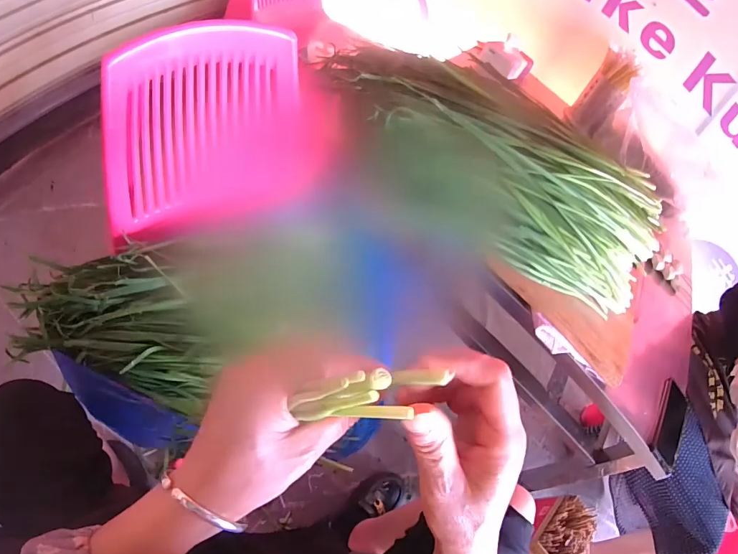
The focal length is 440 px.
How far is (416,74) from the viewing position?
655mm

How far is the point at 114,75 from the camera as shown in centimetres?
40.7

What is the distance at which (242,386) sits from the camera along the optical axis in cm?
21.1

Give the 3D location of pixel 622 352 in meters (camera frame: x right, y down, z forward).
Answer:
(0.392, 0.099, 0.586)

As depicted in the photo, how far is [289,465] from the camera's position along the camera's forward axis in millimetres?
210

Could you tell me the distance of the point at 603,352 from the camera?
0.569 m

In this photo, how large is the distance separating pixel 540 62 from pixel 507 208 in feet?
2.292

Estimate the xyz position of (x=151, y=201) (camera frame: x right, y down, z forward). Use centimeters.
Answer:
(-31.1, -11.7, 58.4)

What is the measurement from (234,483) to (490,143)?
0.496 meters

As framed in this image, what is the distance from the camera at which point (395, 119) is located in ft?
1.891

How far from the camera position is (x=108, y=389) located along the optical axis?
0.456m

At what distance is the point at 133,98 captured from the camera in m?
0.452

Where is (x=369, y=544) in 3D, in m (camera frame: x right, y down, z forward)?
(0.020, 0.444, 0.649)

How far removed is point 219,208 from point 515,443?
0.533 m

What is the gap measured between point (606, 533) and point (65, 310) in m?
1.377

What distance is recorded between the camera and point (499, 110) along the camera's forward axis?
58.9cm
